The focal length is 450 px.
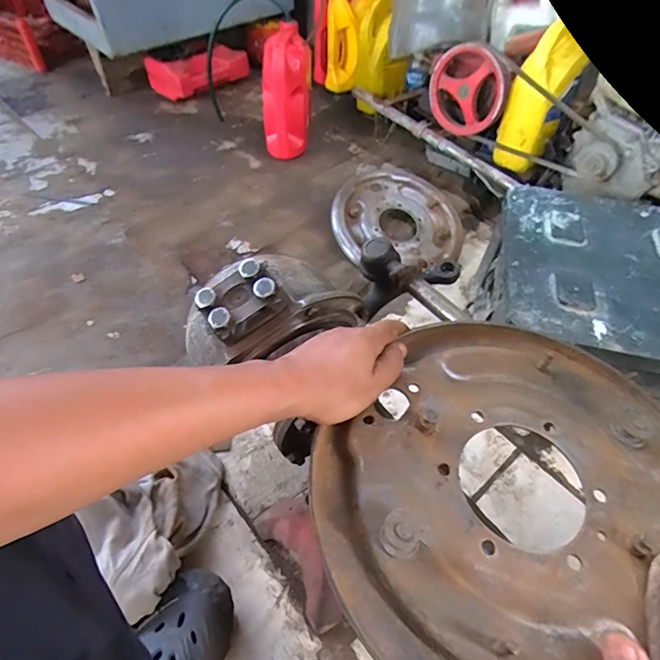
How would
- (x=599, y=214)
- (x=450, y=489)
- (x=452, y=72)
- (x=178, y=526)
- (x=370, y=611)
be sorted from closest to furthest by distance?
(x=370, y=611) → (x=450, y=489) → (x=178, y=526) → (x=599, y=214) → (x=452, y=72)

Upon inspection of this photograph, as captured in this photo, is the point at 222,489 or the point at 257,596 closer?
the point at 257,596

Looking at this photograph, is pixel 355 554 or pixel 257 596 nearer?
pixel 355 554

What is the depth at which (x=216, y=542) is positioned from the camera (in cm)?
63.0

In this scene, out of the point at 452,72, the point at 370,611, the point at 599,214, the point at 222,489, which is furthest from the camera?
the point at 452,72

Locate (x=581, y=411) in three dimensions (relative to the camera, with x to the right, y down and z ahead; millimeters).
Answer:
(205, 66, 366)

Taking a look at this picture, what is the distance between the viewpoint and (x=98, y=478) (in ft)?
0.785

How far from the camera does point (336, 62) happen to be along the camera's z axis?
122.6 centimetres

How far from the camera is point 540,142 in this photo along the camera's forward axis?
3.097ft

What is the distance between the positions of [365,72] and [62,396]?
3.928ft

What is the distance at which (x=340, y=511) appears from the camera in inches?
12.49

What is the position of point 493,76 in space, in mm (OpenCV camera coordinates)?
(325, -503, 894)

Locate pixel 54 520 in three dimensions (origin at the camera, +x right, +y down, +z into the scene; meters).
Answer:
(-0.144, 0.099, 0.235)

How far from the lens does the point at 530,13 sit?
0.973 meters

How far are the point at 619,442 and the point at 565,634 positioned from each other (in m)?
0.150

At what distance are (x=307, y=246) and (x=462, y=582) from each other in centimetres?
77.8

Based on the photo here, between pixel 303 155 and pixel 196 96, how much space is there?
342 millimetres

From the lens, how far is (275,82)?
96.9 cm

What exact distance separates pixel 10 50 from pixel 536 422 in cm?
148.4

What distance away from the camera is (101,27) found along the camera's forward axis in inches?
37.82

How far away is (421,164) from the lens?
124.9 cm

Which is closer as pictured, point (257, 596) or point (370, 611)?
point (370, 611)

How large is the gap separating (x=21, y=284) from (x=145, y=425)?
79.2 centimetres
